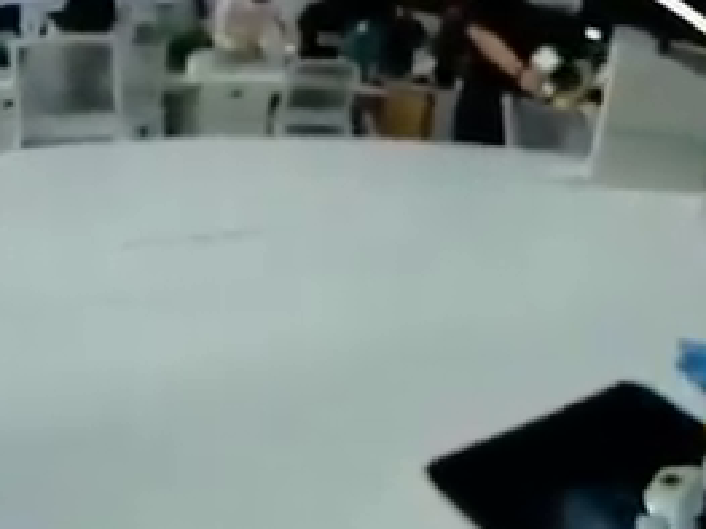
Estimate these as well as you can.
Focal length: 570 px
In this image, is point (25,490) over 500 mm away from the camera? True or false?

false

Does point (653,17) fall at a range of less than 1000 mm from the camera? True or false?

false

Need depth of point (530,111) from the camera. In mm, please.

It's roughly 1715 mm from the lens.

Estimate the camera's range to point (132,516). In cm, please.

I'd estimate 24.2 cm.

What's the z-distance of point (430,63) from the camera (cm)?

It's roughly 379.2 cm from the lens.

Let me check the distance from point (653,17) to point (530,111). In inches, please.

Roughly 116.4 in in a straight line.

